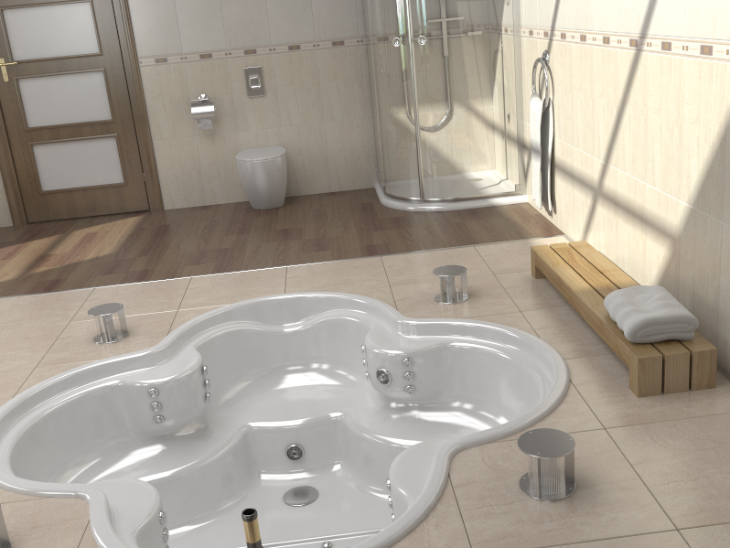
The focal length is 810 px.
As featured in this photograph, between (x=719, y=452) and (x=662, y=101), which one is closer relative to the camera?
(x=719, y=452)

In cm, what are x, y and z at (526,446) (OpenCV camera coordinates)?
(43, 46, 213)

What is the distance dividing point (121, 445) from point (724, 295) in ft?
7.66

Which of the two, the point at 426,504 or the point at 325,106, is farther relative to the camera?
the point at 325,106

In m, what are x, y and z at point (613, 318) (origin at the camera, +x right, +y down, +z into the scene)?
(0.86, 0.15, 2.79)

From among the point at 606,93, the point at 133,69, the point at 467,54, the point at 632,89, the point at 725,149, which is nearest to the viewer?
the point at 725,149

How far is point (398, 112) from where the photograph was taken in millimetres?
5061

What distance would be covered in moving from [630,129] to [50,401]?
2523 millimetres

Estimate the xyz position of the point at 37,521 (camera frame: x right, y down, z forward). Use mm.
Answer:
(-905, 684, 2258)

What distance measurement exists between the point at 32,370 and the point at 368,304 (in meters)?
1.41

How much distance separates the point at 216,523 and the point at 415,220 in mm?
2333

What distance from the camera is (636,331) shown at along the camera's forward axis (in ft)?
8.57

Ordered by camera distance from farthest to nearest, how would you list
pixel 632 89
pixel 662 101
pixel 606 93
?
pixel 606 93
pixel 632 89
pixel 662 101

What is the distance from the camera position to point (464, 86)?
4.89 metres

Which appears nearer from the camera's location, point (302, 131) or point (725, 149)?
point (725, 149)

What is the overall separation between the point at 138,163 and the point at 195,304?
2266 mm

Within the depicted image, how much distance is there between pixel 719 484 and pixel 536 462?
490mm

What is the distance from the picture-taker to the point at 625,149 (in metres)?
3.37

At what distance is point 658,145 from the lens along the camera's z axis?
9.97 feet

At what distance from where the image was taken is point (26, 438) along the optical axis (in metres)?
2.93

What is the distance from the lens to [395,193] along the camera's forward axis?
5290 millimetres

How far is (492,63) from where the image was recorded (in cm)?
485

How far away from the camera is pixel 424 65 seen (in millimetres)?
4863
